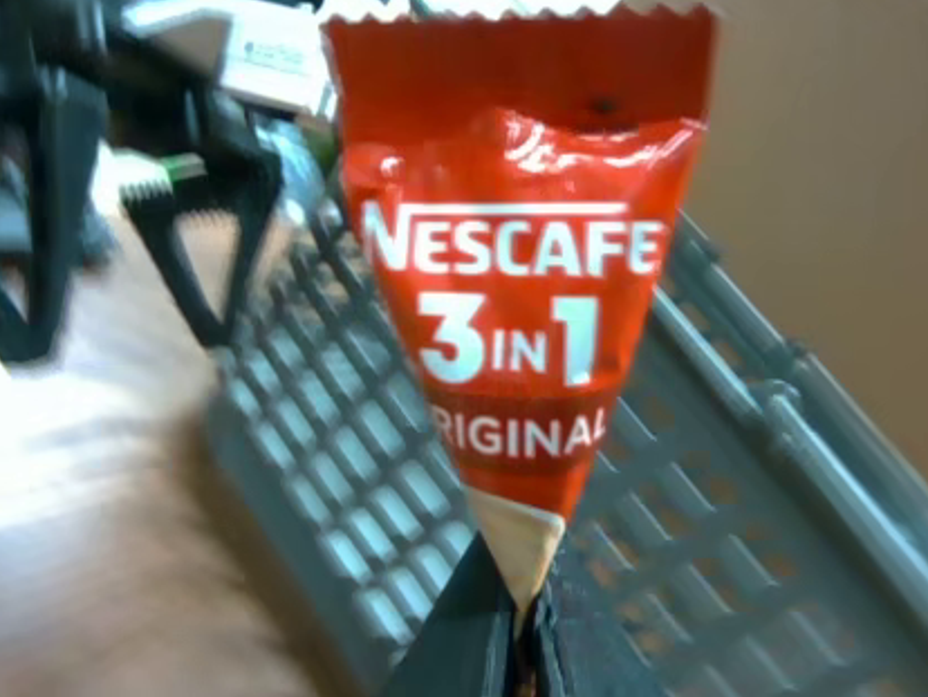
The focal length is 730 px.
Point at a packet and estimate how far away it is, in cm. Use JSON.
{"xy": [523, 128], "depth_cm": 6.6}
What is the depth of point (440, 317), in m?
0.067
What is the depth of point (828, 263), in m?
0.706
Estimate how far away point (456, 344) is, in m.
0.068
